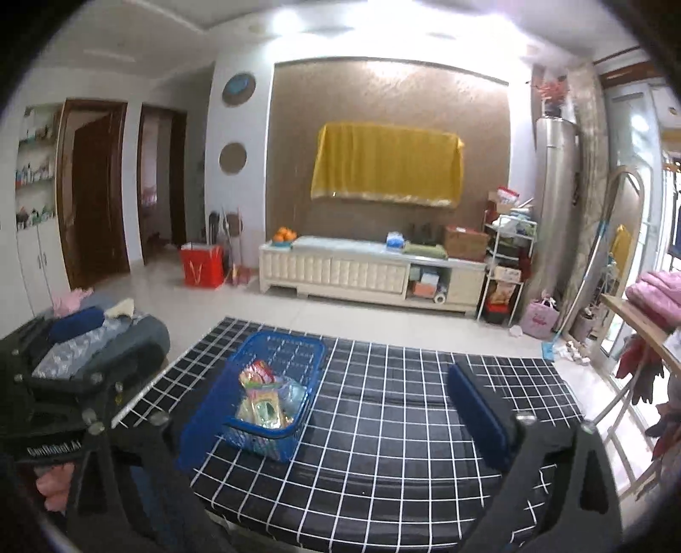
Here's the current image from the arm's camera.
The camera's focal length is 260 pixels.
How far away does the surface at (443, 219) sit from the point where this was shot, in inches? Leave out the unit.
76.1
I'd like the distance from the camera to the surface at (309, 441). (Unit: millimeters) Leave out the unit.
439
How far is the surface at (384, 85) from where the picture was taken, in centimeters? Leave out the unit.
161.3
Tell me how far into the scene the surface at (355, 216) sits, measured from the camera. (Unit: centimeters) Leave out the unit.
206.2
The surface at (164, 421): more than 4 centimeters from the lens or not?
Yep.
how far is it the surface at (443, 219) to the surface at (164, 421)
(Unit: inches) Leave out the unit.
84.6
